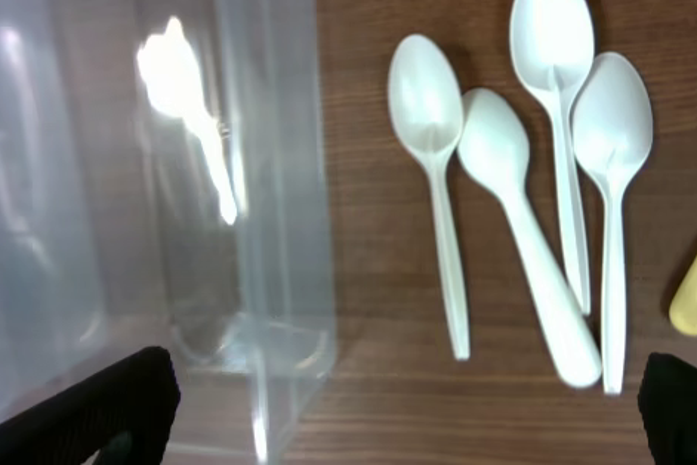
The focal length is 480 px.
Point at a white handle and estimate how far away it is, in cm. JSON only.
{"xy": [567, 336], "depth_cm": 23.9}
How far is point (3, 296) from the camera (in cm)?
31.8
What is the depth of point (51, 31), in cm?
28.8
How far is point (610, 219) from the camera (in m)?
0.23
